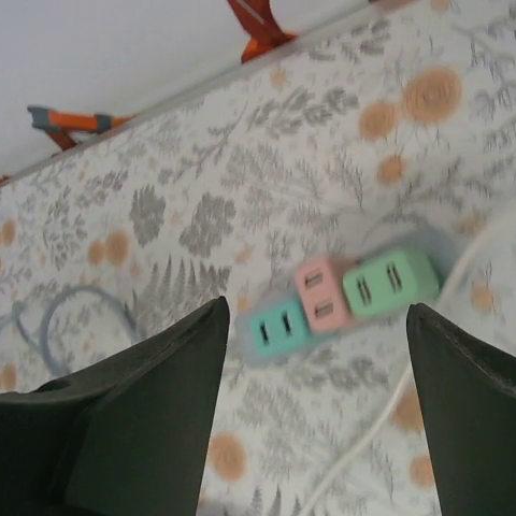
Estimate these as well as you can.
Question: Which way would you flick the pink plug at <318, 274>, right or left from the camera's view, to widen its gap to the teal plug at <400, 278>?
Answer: left

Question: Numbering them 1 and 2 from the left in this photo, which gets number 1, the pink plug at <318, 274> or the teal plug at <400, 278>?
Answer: the pink plug

